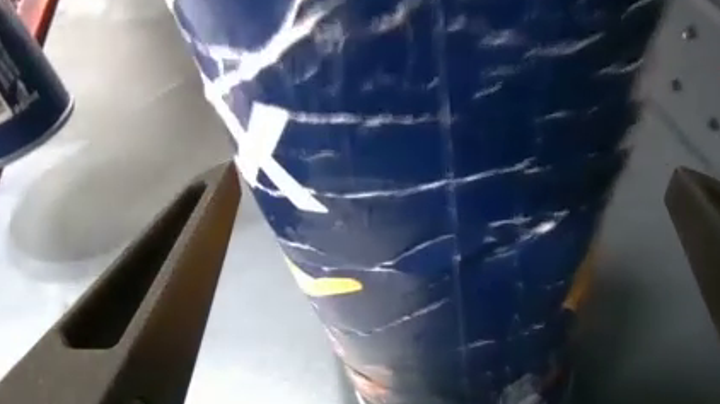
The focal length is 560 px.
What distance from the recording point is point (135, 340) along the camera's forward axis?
0.080 meters

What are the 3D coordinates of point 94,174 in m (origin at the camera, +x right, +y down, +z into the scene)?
(-0.120, -0.013, 0.268)

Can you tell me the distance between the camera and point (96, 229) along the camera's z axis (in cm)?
24.4

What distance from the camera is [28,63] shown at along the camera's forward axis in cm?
19.3

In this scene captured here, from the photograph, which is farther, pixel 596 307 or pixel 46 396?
pixel 596 307

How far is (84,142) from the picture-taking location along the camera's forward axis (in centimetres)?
28.5

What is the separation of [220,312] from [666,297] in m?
0.159

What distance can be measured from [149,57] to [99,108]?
47mm

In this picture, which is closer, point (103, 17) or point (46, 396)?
point (46, 396)

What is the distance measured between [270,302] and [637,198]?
14.5 centimetres

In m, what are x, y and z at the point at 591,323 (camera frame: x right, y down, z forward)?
(0.078, 0.041, 0.181)

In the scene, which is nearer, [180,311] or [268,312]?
[180,311]

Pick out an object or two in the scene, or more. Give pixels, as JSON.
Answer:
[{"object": "can", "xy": [439, 183]}]

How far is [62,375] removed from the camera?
0.076m

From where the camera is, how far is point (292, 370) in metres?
0.193

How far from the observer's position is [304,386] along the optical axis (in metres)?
0.189

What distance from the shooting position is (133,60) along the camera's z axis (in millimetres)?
332
